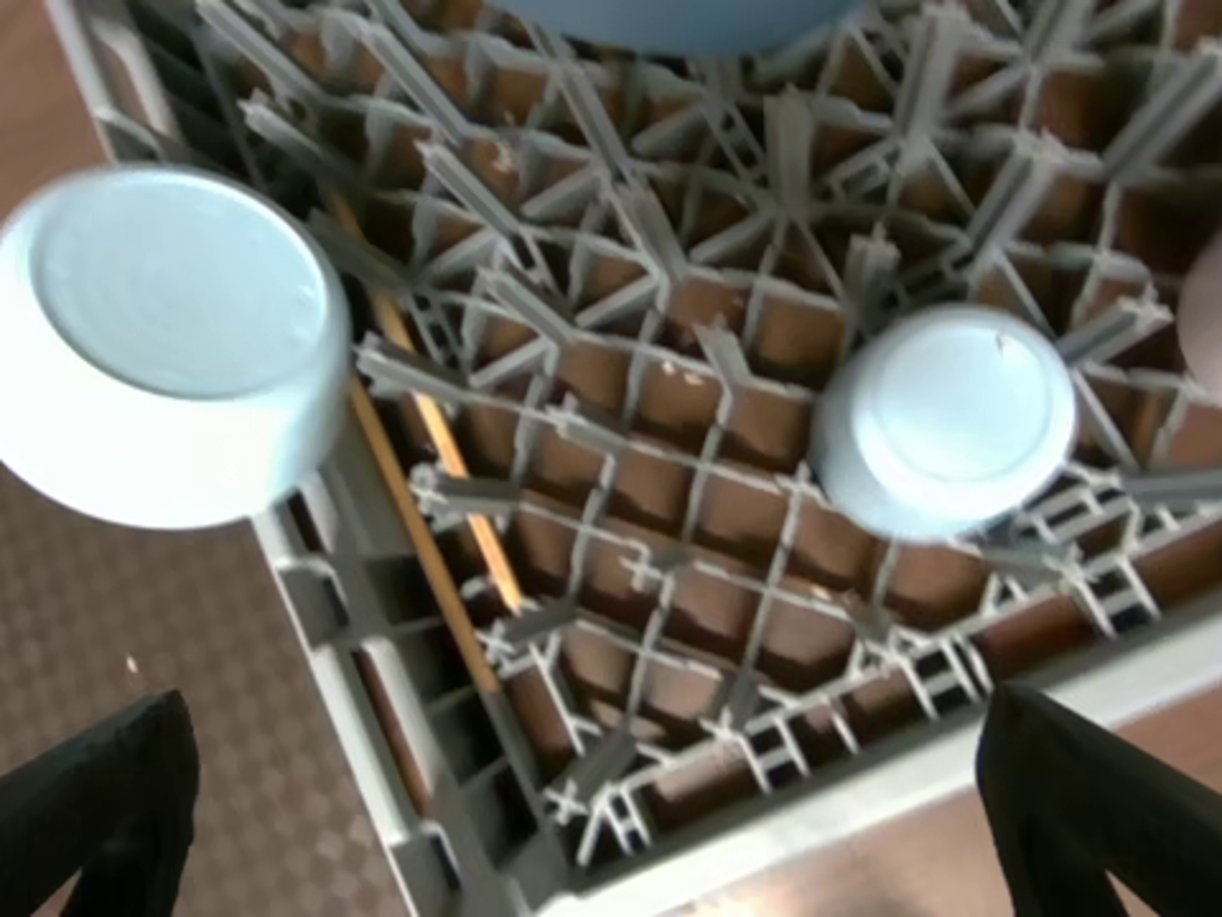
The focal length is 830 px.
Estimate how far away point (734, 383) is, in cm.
32.3
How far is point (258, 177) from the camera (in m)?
0.39
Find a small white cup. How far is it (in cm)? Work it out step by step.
Pixel: (156, 327)
Edge pixels: (132, 523), (172, 169)
Apparent size = √((172 - 132)² + (523 - 169)²) = 356 px
True size ≈ 11.1 cm
Depth = focal length · true size / apparent size = 830 · 11.1 / 356 = 25.9 cm
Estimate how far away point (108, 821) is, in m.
0.08
